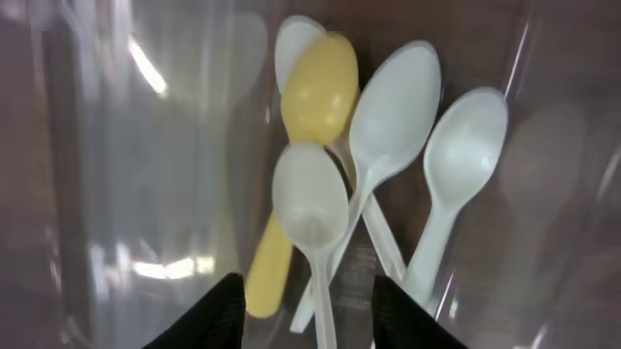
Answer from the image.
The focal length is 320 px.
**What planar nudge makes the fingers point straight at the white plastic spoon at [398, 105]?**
Right: 4.1 cm, then up: 4.0 cm

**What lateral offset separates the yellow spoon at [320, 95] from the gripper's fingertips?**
Right: 0.6 cm

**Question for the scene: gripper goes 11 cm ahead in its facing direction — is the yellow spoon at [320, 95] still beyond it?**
No

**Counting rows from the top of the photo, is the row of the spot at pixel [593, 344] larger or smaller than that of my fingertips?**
Larger

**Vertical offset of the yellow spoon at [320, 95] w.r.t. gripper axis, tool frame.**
Up: 4.3 cm

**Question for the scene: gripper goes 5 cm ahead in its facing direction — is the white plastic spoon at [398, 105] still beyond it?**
Yes

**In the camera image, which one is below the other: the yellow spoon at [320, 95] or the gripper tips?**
The gripper tips

